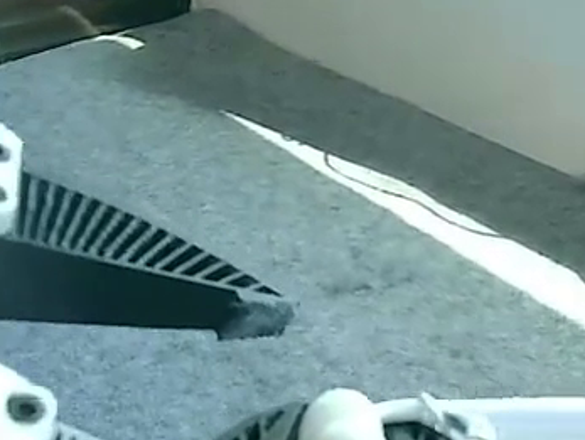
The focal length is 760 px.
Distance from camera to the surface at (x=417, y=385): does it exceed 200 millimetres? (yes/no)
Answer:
Yes
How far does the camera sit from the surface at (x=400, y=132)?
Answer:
625 millimetres
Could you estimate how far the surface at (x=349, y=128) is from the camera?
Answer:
631 millimetres
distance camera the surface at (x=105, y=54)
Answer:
755 millimetres
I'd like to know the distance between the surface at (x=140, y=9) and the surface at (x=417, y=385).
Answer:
558 millimetres
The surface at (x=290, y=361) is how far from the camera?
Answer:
406 millimetres
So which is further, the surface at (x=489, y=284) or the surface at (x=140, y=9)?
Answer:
The surface at (x=140, y=9)
